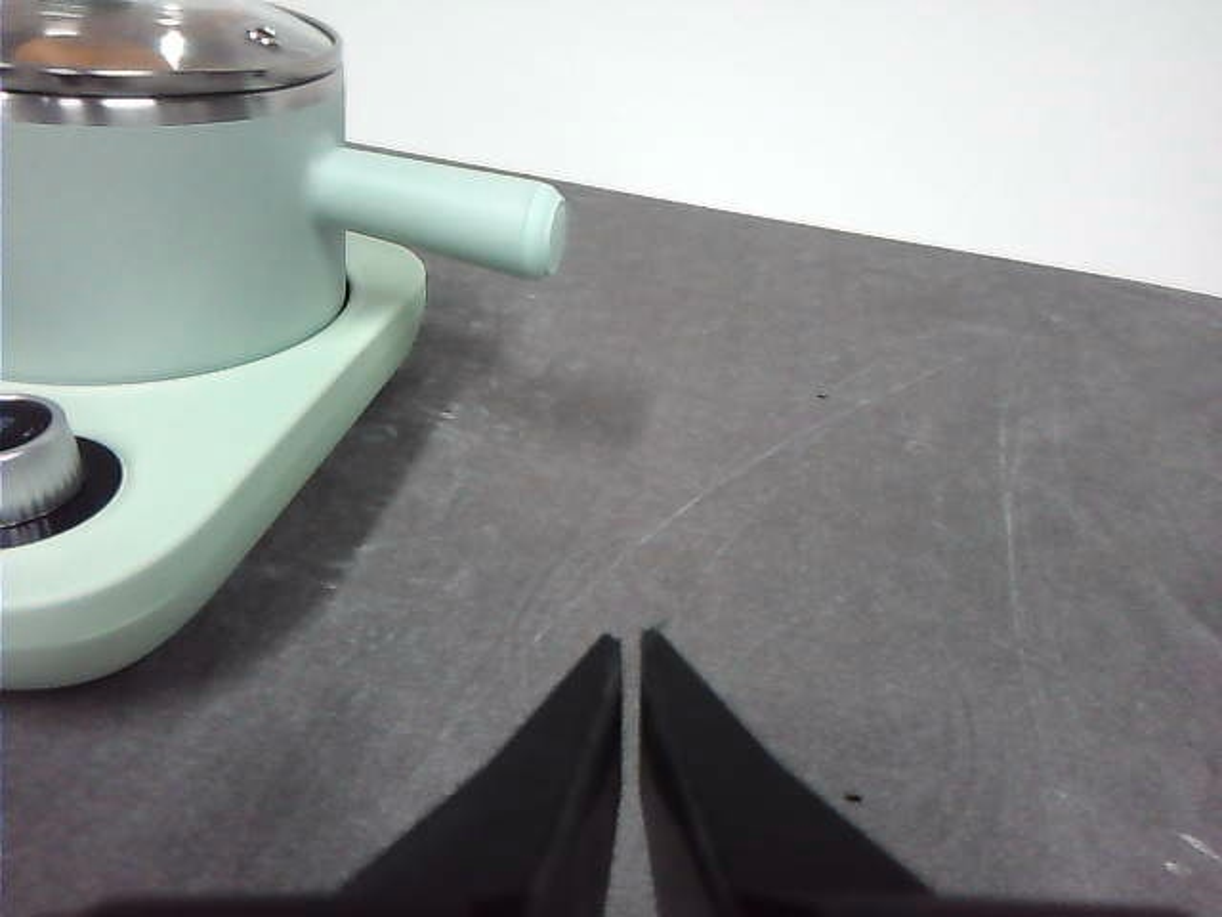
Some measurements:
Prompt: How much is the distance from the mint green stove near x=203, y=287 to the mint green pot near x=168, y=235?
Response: approx. 0.020 metres

